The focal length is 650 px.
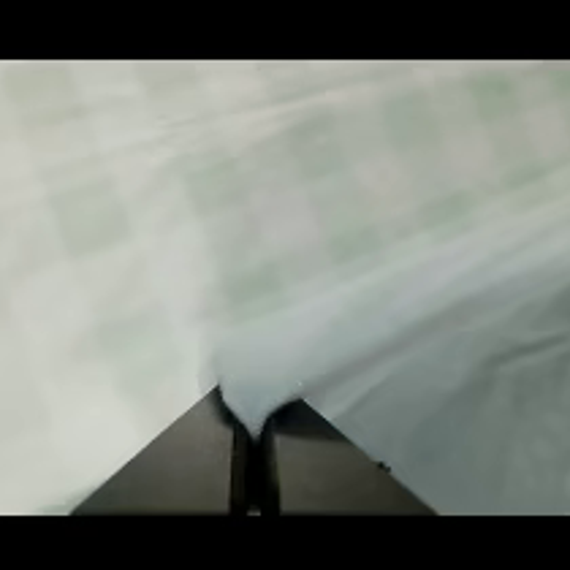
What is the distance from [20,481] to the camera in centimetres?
32.1

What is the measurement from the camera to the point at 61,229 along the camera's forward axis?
1.141 feet

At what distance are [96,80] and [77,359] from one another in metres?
0.161

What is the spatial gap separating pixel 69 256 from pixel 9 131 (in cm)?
7.6

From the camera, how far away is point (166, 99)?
379mm

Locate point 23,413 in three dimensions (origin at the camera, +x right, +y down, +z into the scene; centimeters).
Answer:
(-13.4, 6.6, 32.7)

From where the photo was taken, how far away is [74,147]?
36.0 cm

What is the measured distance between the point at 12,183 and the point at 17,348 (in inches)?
3.51

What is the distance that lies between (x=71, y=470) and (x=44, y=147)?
0.572 ft

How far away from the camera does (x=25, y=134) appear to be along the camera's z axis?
35.3 cm

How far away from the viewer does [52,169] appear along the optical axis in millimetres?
354

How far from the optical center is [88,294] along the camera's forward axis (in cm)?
34.7

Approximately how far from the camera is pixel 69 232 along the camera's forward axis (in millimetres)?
349

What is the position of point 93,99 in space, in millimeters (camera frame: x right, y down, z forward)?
(-109, -106, 369)

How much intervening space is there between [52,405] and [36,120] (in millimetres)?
156

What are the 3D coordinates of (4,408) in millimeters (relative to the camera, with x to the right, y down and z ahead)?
(-143, 63, 326)

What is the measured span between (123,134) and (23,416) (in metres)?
0.164

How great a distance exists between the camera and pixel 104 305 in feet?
1.143
